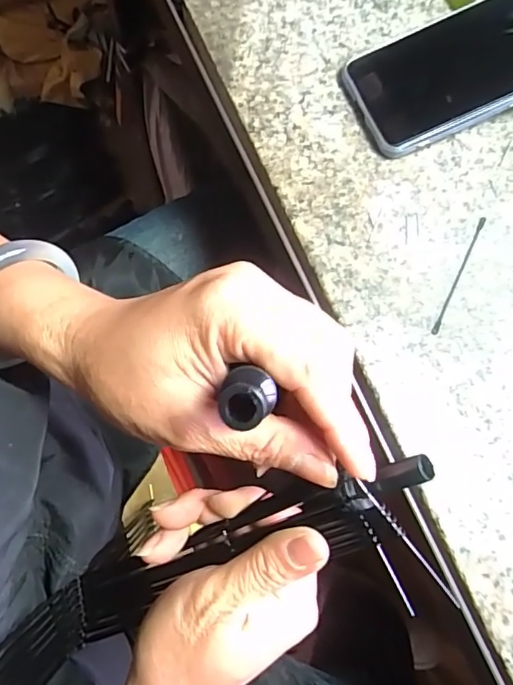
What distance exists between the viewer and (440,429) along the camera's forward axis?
285 mm

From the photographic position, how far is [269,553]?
0.675 feet

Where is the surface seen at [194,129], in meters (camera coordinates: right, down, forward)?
(-0.095, -0.327, 0.791)

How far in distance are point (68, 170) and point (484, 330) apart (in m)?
1.114

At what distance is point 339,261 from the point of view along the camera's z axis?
12.10 inches

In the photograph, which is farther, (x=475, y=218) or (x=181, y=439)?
(x=475, y=218)

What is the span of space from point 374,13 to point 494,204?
163mm

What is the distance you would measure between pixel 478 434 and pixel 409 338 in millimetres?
65

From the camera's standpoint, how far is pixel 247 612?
207mm

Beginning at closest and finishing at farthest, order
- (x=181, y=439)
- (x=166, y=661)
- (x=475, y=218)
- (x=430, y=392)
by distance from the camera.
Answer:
(x=181, y=439)
(x=166, y=661)
(x=430, y=392)
(x=475, y=218)

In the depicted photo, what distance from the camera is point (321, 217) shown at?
1.033 ft

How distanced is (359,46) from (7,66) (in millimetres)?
1057

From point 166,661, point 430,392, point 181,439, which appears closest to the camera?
point 181,439

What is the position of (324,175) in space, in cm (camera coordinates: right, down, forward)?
(4.2, -10.5, 32.3)

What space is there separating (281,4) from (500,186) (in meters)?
0.196

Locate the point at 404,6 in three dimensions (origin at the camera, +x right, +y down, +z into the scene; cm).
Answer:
(10.5, -23.7, 36.3)

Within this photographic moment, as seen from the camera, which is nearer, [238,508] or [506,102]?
[238,508]

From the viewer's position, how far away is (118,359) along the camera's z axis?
182 millimetres

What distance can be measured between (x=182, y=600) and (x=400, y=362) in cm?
16.8

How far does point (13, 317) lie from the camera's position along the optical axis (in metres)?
0.210

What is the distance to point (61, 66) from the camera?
1122 millimetres

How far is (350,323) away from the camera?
299 mm

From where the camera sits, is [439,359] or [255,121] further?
[255,121]
